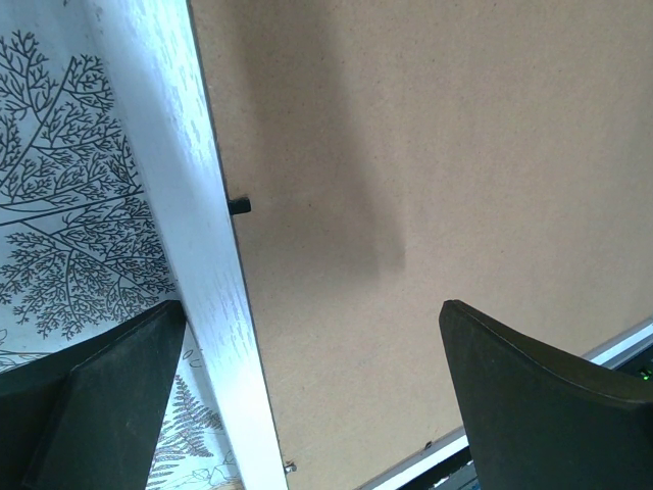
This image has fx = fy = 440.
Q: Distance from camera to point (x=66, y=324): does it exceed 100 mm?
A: yes
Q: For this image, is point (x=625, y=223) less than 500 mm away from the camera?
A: yes
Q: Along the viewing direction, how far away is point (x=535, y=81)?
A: approx. 152 mm
